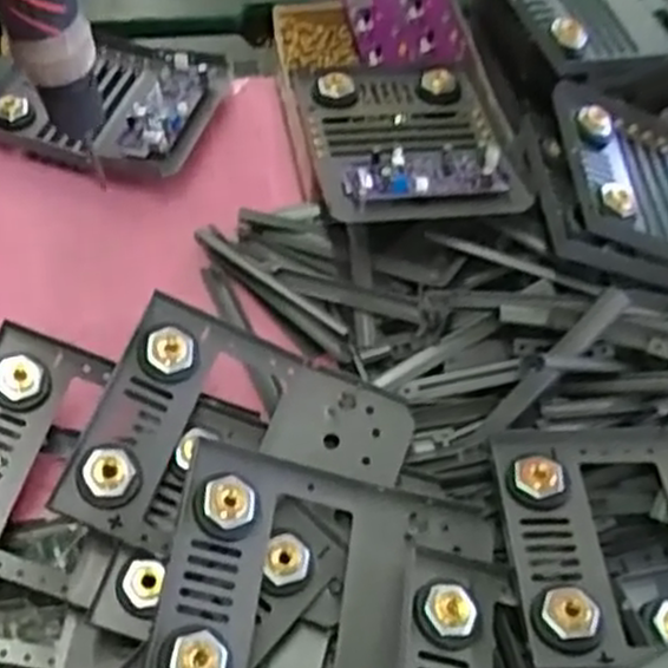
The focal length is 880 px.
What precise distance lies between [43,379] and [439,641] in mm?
292

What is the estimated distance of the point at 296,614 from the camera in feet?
1.640

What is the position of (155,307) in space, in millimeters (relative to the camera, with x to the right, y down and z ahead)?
(-114, -17, 553)

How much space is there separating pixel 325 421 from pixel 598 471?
0.597ft

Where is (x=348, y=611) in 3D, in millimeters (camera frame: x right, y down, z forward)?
(9, 162, 506)

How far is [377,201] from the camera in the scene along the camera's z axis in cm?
61.1

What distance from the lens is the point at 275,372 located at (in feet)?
1.862

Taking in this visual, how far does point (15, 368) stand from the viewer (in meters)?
0.552

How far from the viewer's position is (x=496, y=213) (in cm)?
62.9

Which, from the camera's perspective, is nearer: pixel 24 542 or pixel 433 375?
pixel 24 542

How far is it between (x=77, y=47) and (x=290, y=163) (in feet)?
1.065

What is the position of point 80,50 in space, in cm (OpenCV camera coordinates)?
(-13.0, -14.5, 44.8)

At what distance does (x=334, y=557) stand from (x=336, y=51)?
47.3 centimetres

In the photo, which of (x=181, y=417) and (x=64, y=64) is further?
(x=181, y=417)

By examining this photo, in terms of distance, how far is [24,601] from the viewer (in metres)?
0.527

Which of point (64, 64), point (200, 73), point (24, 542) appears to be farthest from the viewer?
point (200, 73)

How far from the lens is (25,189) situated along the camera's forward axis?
73.8 cm

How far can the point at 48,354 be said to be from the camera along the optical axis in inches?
22.47

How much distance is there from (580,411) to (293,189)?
30.4cm

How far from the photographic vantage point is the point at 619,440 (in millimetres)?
552

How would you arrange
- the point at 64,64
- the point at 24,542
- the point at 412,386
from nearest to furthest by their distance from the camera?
the point at 64,64
the point at 24,542
the point at 412,386

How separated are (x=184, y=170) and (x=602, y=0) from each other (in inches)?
14.67

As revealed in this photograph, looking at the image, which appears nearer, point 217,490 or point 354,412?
point 217,490
